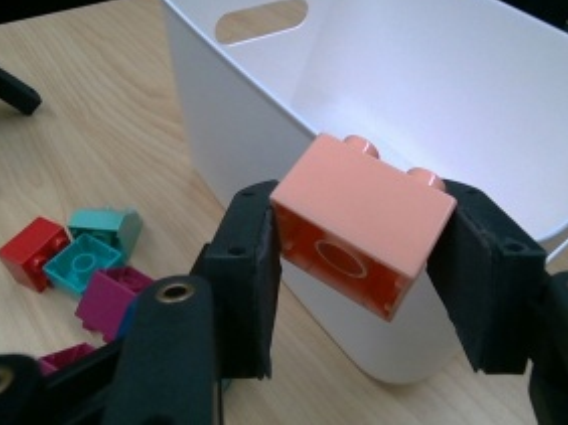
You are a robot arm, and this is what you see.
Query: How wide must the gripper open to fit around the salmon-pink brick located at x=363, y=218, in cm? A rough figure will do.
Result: 3 cm
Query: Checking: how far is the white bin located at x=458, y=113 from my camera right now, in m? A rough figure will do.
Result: 0.33 m
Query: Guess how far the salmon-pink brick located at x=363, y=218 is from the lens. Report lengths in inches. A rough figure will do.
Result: 3 in
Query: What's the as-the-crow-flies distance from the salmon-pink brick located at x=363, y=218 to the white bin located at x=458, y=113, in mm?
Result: 267 mm
